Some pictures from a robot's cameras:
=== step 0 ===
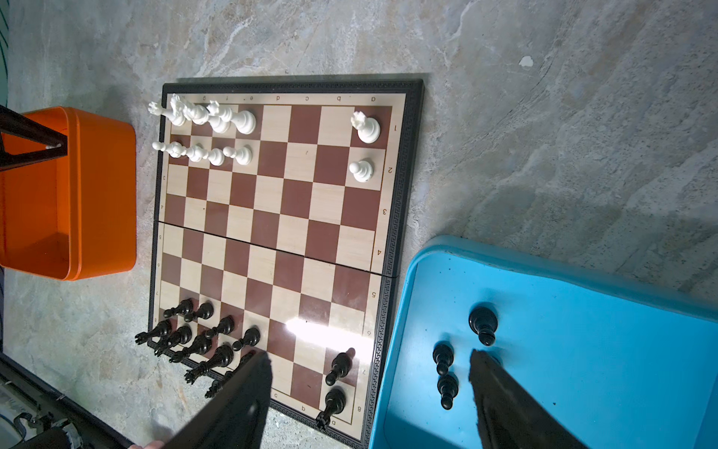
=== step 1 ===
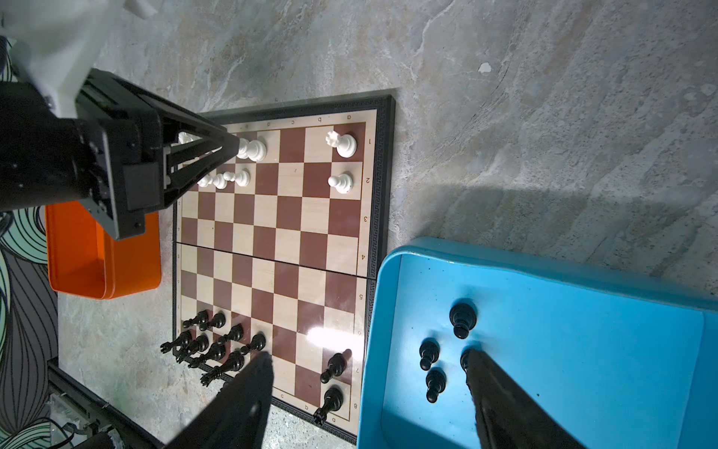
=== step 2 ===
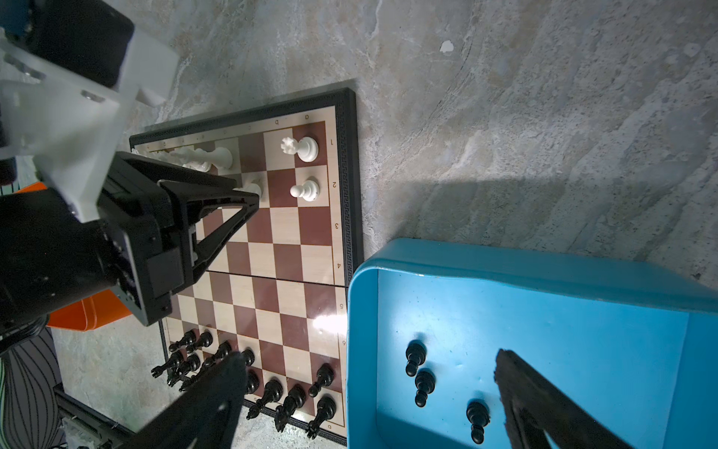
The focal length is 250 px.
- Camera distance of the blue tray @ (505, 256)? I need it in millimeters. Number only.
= 154
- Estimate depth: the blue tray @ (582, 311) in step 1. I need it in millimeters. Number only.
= 168
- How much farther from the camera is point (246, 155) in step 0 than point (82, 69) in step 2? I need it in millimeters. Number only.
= 136
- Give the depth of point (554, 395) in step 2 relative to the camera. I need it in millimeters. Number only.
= 71
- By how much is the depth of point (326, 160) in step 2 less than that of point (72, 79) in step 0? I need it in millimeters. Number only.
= 166
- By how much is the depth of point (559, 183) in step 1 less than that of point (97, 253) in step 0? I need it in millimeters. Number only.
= 120
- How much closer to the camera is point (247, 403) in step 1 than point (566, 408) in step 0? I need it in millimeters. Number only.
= 98
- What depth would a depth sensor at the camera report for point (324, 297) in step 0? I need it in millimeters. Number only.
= 220
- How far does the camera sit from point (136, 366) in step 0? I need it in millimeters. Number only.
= 337
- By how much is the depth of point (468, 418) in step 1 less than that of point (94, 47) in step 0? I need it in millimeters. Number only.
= 150
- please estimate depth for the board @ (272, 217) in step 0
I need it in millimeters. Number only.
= 236
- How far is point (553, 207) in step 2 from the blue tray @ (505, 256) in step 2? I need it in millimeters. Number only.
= 44
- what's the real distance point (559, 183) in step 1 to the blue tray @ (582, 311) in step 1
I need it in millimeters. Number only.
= 81
